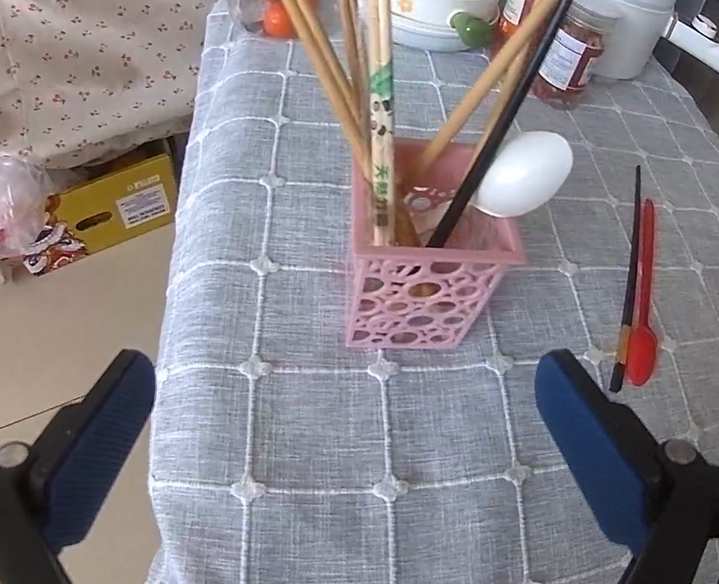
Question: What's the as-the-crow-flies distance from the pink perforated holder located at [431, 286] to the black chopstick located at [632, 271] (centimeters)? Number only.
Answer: 20

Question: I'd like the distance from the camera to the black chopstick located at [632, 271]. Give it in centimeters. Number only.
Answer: 31

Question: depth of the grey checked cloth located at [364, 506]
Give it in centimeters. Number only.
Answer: 22

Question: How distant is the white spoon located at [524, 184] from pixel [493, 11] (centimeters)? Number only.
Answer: 33

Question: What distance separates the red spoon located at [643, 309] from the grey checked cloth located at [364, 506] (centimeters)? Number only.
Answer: 24

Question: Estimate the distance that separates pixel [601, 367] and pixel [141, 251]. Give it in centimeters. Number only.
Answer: 60

